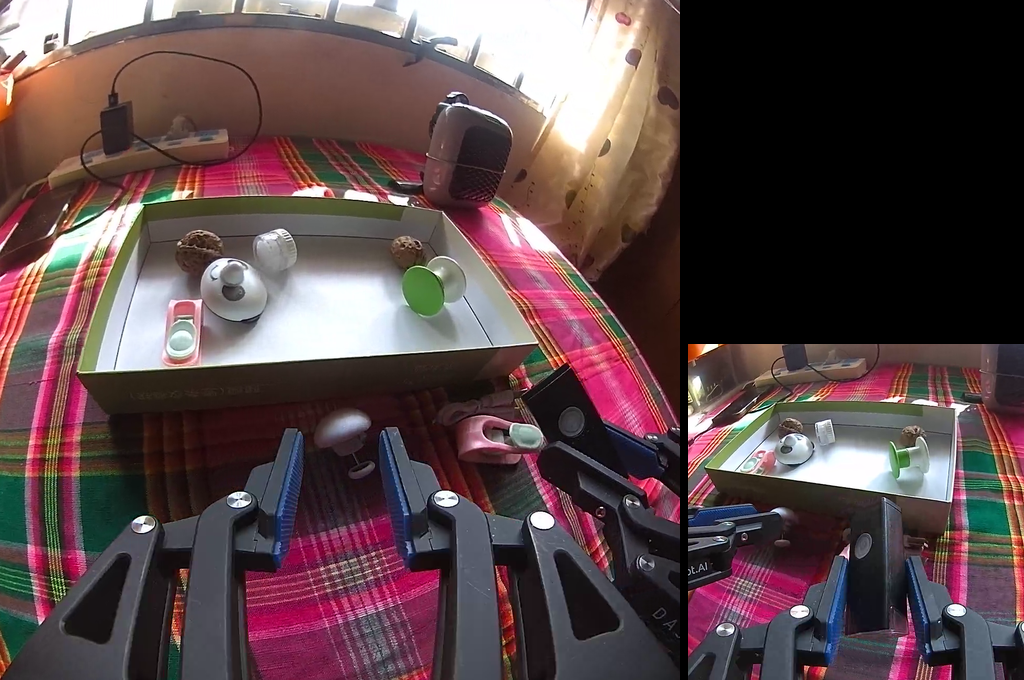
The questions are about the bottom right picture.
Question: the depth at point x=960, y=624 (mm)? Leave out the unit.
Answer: 70

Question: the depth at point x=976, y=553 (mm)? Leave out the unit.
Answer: 165

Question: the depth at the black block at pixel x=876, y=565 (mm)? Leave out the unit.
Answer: 104

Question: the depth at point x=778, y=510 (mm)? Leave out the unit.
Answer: 186

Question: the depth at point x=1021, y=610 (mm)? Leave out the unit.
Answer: 129

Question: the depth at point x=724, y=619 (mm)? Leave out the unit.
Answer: 155

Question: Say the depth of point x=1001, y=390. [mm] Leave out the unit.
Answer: 266

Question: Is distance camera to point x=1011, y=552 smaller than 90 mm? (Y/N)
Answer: N.

